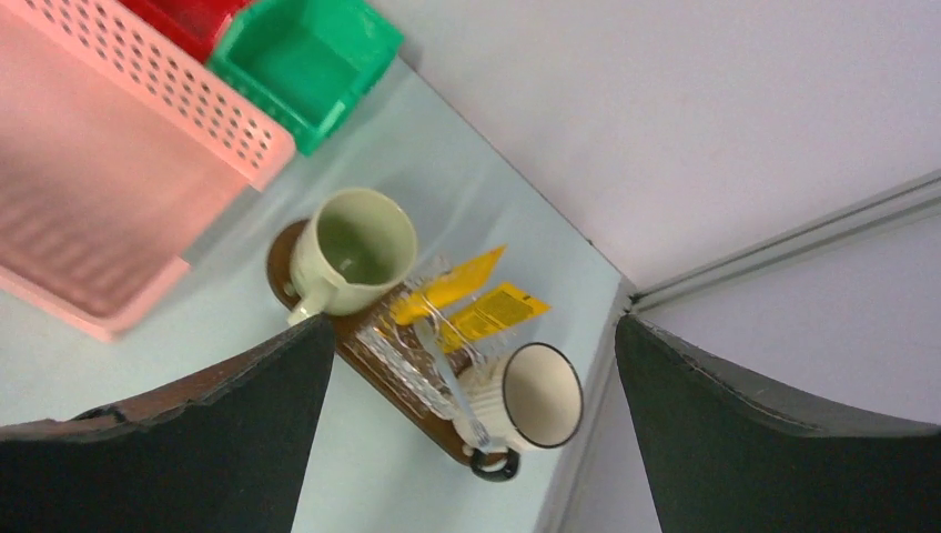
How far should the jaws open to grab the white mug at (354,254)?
10.1 centimetres.

